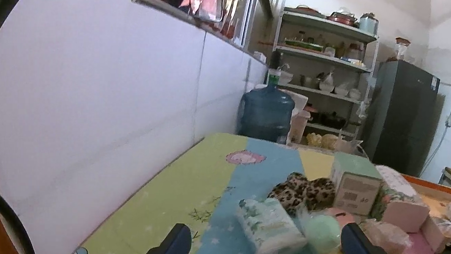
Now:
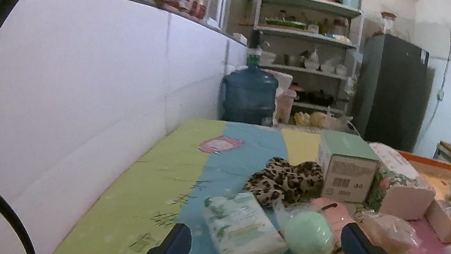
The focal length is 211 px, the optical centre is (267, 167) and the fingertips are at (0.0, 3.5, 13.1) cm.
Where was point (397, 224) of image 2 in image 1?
[394, 230]
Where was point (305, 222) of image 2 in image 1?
[321, 222]
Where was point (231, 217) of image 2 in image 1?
[263, 215]
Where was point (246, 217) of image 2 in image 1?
[274, 216]
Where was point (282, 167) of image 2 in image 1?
[301, 180]
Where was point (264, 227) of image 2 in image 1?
[289, 225]
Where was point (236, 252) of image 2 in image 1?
[267, 242]
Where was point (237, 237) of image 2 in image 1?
[268, 230]
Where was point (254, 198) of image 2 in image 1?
[279, 203]
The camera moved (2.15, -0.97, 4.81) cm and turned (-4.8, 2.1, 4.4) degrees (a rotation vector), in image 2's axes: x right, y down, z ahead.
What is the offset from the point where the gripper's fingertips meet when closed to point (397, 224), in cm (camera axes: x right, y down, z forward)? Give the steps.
In image 1: (394, 230)
Lens distortion: large, but it mostly cancels out here
Without the rotation = (394, 230) rotated by (4.8, -2.1, -4.4) degrees = (385, 201)
Parallax in y = 201 - 224 = -23 px
Pixels from centre = 201 - 167 = 34 px
Depth = (focal length * move down - pixels from centre * move ahead) / parallax = (211 * (-0.97) - 34 * 4.81) / (-23) = (-204.67 - 163.54) / (-23) = -368.21 / (-23) = 16.0 cm
Right of the camera: about 11.9 cm
Down from the camera: about 5.3 cm
Offset = (right, down, depth) - fingertips = (11.9, 5.3, 16.0) - (0.0, 3.5, 13.1) = (11.9, 1.8, 2.9) cm
Between the fingers? no
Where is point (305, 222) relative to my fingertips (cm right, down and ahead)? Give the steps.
In image 1: (321, 222)
Lens distortion: too large to triangulate
Depth by eye: about 16.1 cm
Right of the camera: about 3.0 cm
Down from the camera: about 4.4 cm
Offset = (right, down, depth) - fingertips = (3.0, 4.4, 16.1) - (0.0, 3.5, 13.1) = (3.0, 0.9, 3.0) cm
Between the fingers? no
